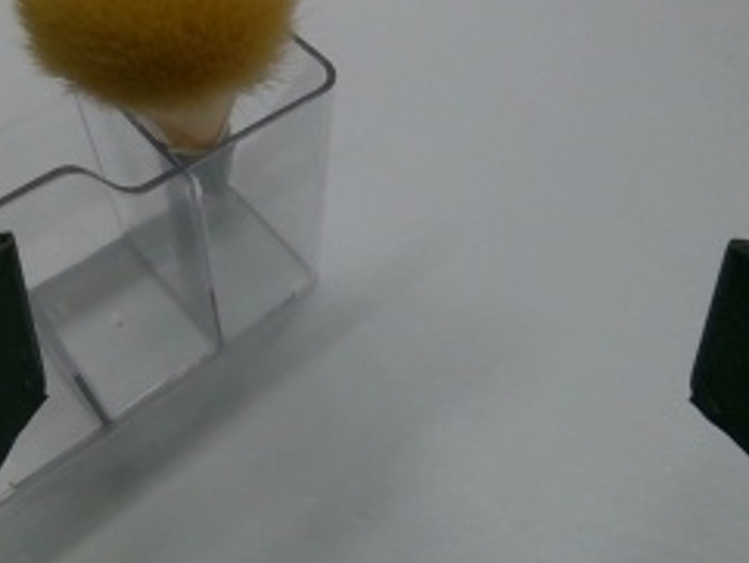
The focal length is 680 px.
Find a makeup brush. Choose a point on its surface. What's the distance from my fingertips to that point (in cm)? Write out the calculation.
Where the fingertips would meet: pixel (359, 294), depth ≈ 10.8 cm
Makeup brush: pixel (156, 26), depth ≈ 7.1 cm
Ahead = object depth - fingertip depth = 7.1 - 10.8 = -3.7 cm
Right of the fingertips ≈ -2.3 cm
Down from the fingertips ≈ -2.7 cm
Straight-line distance = sqrt(ahead^2 + right^2 + down^2) = sqrt((-3.7)^2 + (-2.3)^2 + (-2.7)^2) = 5.1 cm
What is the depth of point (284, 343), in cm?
21.8
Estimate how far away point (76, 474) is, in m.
0.195
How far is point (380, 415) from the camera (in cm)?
20.8
